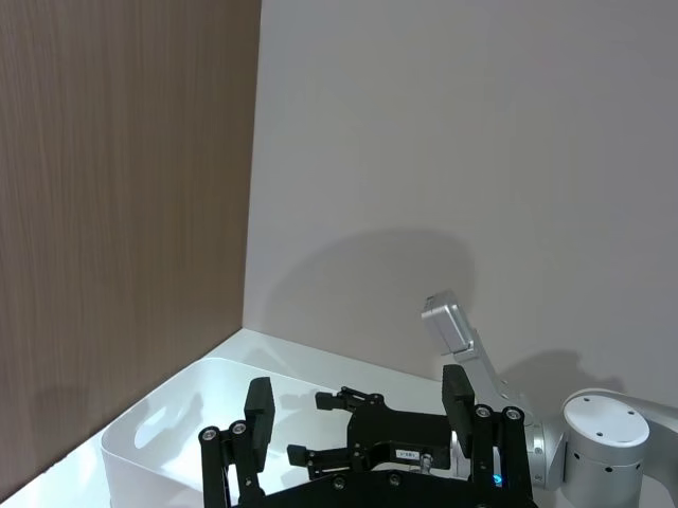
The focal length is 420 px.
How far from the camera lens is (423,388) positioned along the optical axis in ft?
2.527

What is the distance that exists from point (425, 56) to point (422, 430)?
1.792 feet

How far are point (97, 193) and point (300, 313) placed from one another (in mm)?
454

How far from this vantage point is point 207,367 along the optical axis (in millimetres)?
558

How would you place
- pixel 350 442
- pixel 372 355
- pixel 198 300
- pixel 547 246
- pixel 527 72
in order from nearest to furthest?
pixel 350 442, pixel 527 72, pixel 547 246, pixel 198 300, pixel 372 355

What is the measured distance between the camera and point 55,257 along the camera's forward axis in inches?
18.02

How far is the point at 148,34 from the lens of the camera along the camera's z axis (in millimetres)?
513

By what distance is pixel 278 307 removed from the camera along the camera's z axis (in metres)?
0.857

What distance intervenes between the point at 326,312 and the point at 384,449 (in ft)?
1.489

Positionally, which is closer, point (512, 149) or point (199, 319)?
point (512, 149)

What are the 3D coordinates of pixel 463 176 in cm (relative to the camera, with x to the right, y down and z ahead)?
(20.2, -11.8, 68.5)

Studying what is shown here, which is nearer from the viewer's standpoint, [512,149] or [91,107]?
[91,107]

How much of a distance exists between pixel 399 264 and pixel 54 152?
53.5 cm

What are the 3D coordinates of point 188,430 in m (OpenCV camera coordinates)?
(-0.201, 0.240, 0.546)

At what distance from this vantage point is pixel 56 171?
0.440 metres

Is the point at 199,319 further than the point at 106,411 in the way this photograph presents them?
Yes

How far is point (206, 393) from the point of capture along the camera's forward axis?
563mm

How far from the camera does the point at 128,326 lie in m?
0.584

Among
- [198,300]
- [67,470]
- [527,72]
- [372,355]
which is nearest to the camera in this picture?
[67,470]

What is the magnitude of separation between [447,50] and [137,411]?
2.137 ft

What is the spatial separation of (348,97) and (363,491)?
664 millimetres

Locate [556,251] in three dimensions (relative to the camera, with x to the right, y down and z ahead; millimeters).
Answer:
(349, 5, 671)

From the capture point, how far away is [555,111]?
62.2 cm
